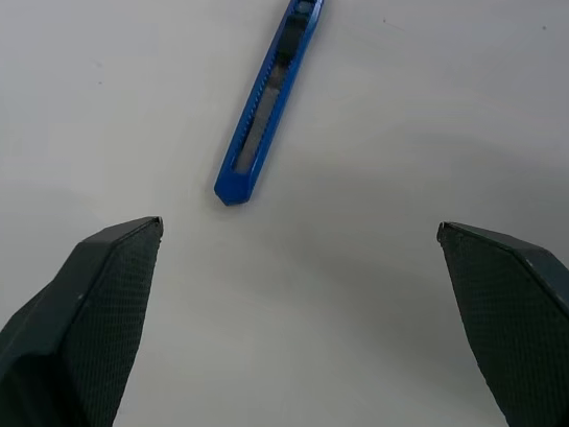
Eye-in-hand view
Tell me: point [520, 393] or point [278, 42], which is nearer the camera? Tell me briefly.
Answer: Of point [278, 42] and point [520, 393], the one nearer the lens is point [520, 393].
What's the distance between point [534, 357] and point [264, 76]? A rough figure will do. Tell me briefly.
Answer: The real-world distance between point [534, 357] and point [264, 76] is approximately 6 inches.
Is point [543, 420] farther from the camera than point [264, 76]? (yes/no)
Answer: no
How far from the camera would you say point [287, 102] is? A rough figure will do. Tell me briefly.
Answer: Looking through the camera, point [287, 102] is about 7 inches away.
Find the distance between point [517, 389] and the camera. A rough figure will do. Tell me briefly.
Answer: Point [517, 389] is at a depth of 3 inches.
